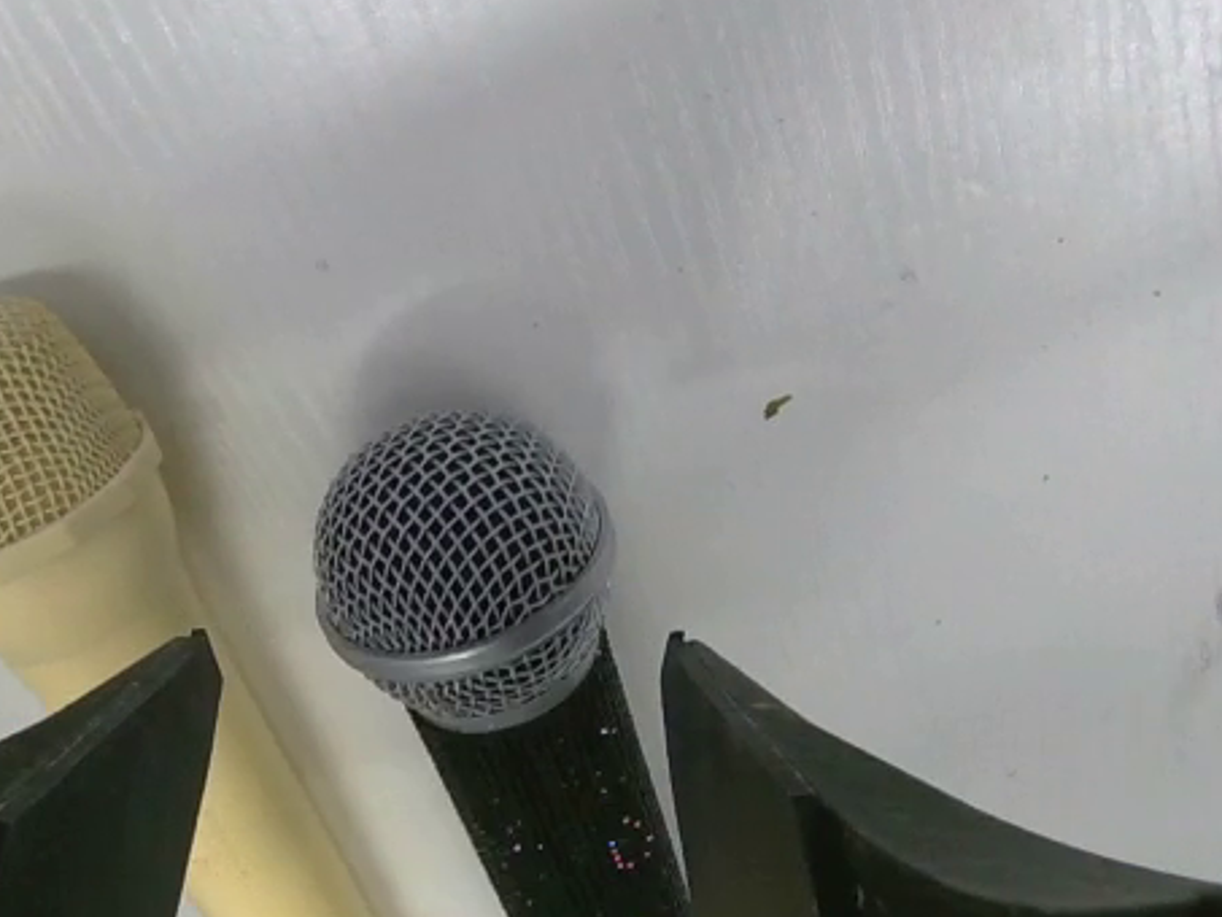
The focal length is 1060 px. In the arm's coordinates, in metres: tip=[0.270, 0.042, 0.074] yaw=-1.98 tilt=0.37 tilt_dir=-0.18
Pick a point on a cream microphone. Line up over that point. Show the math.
Cream microphone: pixel (47, 519)
Going straight down, the gripper lands at: (449, 614)
Gap right in the picture ~ -0.065 m
Gap up in the picture ~ 0.009 m
Picture right, in the arm's axes = (cos(yaw), sin(yaw)) = (cos(-1.98), sin(-1.98)) = (-0.398, -0.917)
Picture up, in the arm's axes = (-sin(yaw), cos(yaw)) = (0.917, -0.398)
Move = gap right * picture right + gap up * picture up = -0.065 * (-0.398, -0.917) + 0.009 * (0.917, -0.398) = (0.034, 0.056) m
Goal = tip + move = (0.270, 0.042) + (0.034, 0.056) = (0.304, 0.098) m
Distance to move = sqrt(0.034**2 + 0.056**2) = 0.066 m
Lined up before the move (within 0.02 m)? 0.066 >= 0.02, so no
